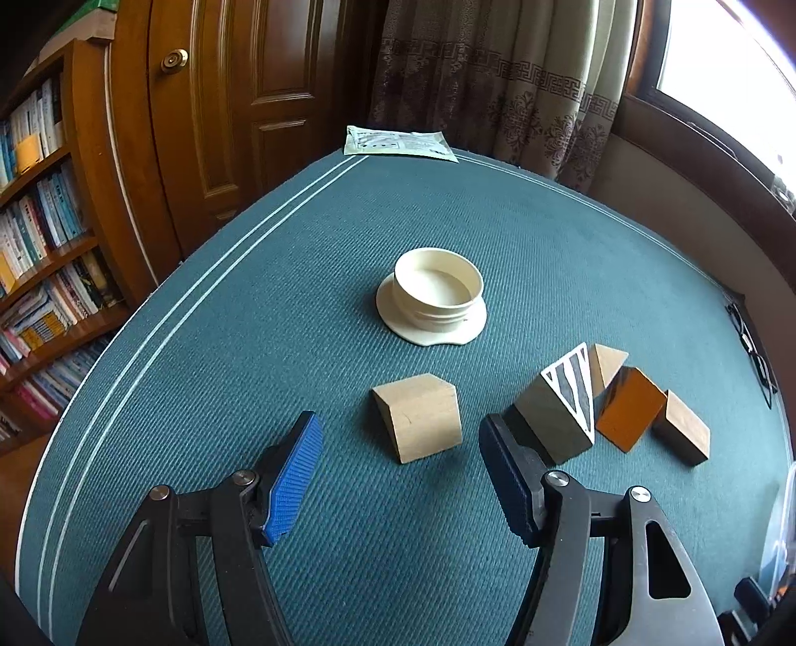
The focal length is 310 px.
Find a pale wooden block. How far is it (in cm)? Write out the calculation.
Position in the image: (418, 407)
Edge pixels: (387, 426), (457, 403)
Span in the image = sqrt((457 - 387)^2 + (426 - 403)^2) = 74 px
Actual span ≈ 3.1 cm
Distance from the camera = focal length * actual span / span in the image = 310 * 3.1 / 74 = 13.0 cm
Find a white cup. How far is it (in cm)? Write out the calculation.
Position in the image: (438, 285)
Edge pixels: (393, 287), (481, 292)
Span in the image = sqrt((481 - 393)^2 + (292 - 287)^2) = 88 px
Actual span ≈ 4.8 cm
Distance from the camera = focal length * actual span / span in the image = 310 * 4.8 / 88 = 16.9 cm
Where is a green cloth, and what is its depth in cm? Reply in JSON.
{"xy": [393, 552], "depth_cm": 9.7}
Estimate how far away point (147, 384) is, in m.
0.121
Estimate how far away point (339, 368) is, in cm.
14.5
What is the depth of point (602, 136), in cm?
43.5
